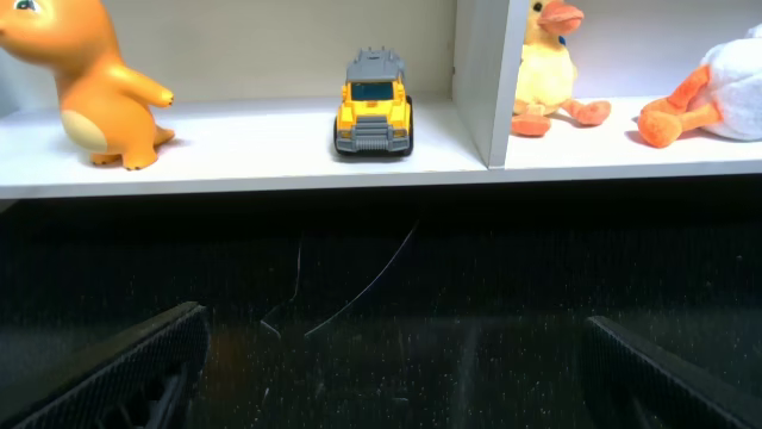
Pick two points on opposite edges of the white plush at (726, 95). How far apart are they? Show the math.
Actual size ≈ 7.1 cm
Endpoints: (726, 43), (726, 136)
Size in the image = 136 − 43 = 93 px
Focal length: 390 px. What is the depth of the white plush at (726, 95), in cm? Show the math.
Depth = focal length × actual size / size in the image = 390 × 7.1 / 93 = 29.8 cm
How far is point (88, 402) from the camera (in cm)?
6.2
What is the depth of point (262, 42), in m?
0.422
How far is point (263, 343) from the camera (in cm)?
28.2
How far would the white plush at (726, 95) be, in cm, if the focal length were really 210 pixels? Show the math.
Depth = focal length × actual size / size in the image = 210 × 7.1 / 93 = 16.0 cm
